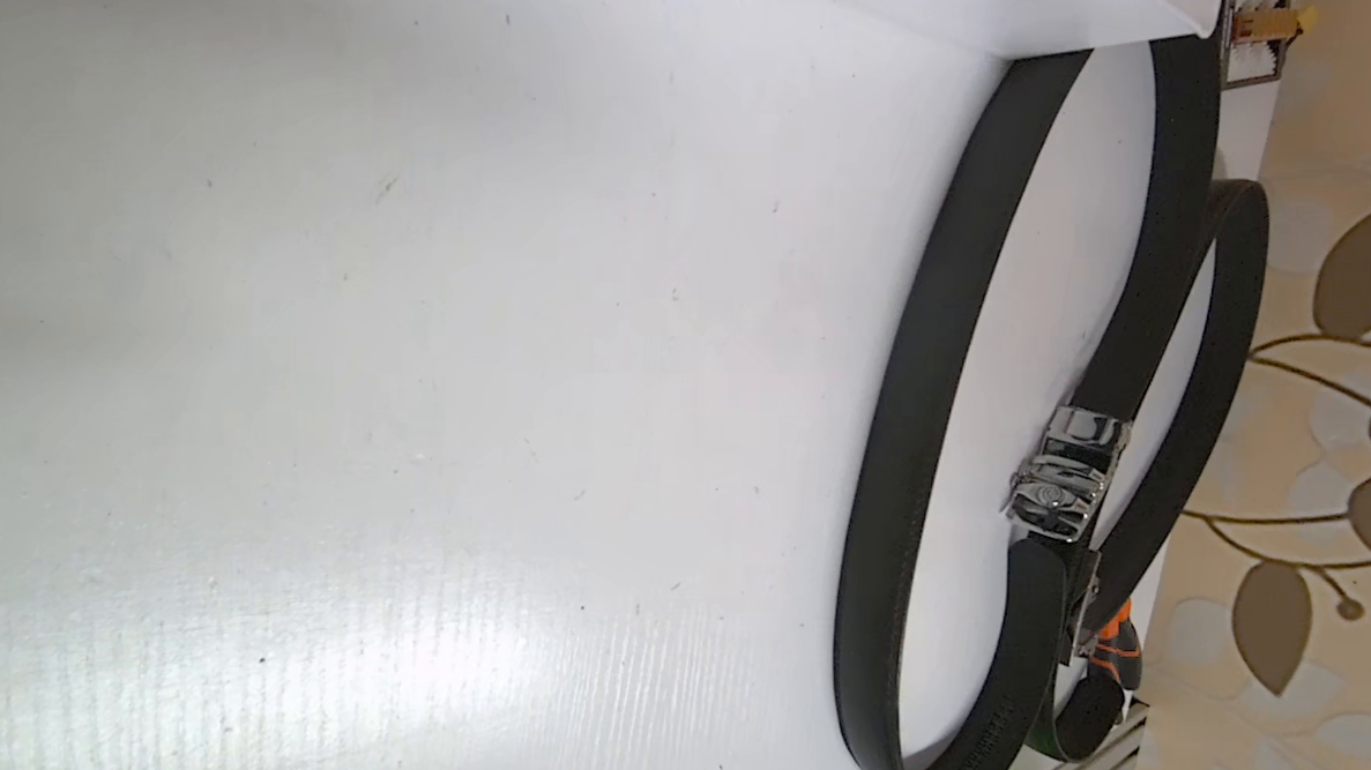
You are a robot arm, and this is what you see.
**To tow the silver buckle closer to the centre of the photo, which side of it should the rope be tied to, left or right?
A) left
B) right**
A

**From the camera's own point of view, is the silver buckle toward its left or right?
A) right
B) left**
A

